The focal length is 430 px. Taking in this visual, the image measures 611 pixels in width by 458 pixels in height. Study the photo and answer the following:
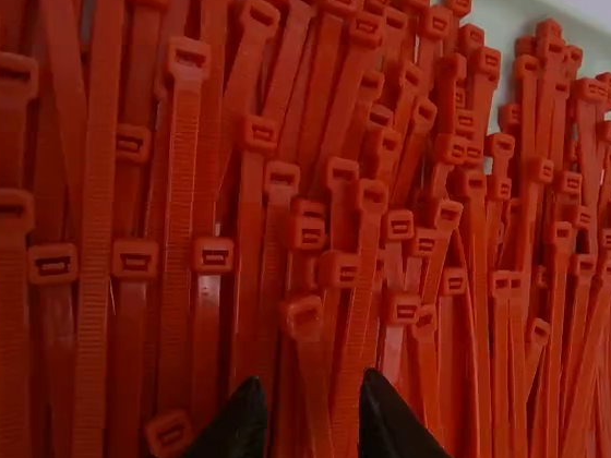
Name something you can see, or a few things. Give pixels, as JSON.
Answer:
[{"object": "red tie", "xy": [304, 336]}]

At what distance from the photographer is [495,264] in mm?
146

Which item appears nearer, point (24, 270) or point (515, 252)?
point (24, 270)

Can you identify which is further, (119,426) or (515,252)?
(515,252)

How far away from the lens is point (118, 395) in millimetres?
90

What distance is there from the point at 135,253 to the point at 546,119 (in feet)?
0.498

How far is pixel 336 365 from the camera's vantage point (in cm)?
10.9

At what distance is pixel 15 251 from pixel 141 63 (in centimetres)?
4.8

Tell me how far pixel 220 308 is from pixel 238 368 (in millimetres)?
15

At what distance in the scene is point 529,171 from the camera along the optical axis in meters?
0.149

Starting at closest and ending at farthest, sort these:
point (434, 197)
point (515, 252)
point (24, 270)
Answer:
point (24, 270) < point (434, 197) < point (515, 252)

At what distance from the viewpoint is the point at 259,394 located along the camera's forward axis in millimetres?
90

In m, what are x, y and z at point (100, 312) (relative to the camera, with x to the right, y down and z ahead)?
(-0.042, 0.017, 0.088)

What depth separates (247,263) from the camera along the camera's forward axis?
0.101 meters

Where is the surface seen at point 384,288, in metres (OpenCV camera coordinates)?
(0.022, 0.016, 0.116)

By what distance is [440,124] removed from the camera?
13.9 cm

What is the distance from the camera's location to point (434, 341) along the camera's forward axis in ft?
0.421

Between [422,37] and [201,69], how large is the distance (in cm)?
7.8
